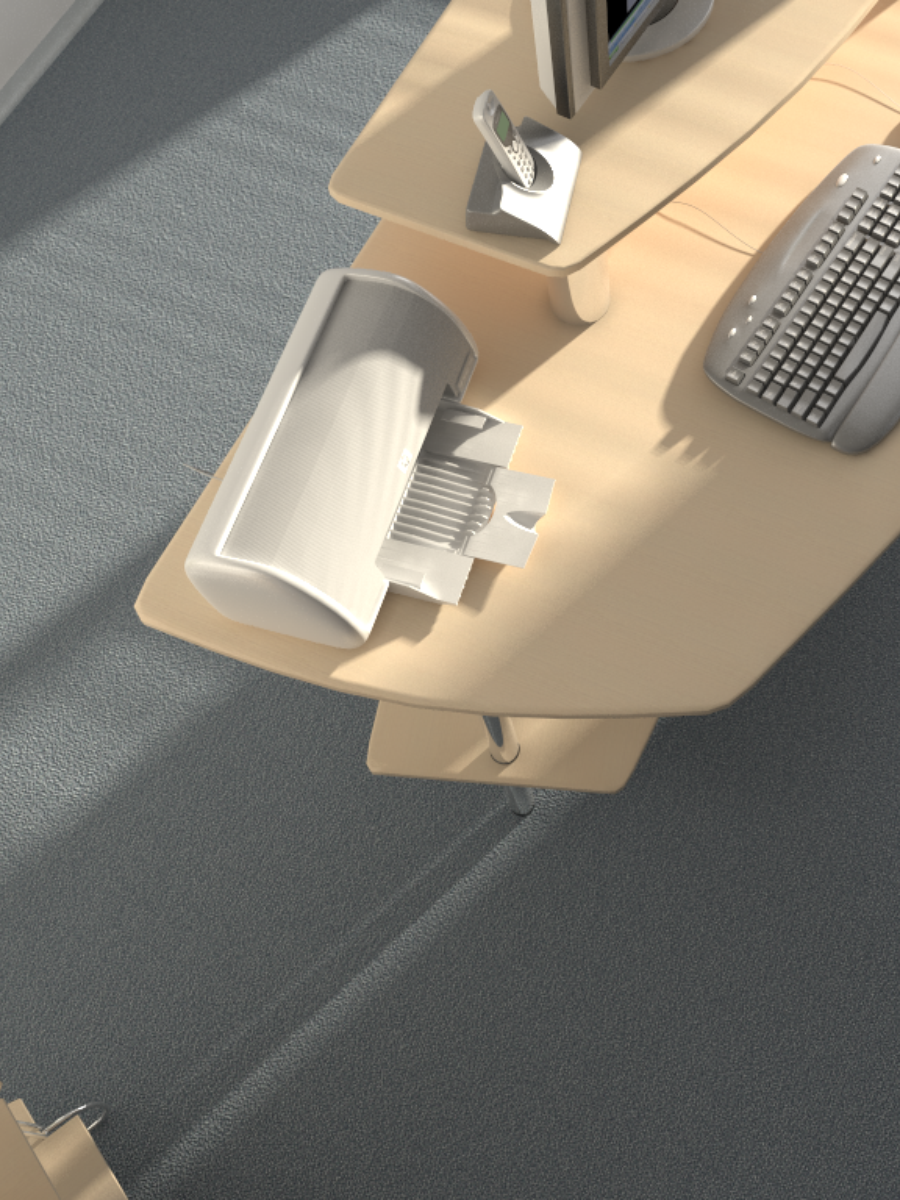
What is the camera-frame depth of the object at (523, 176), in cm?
165.4
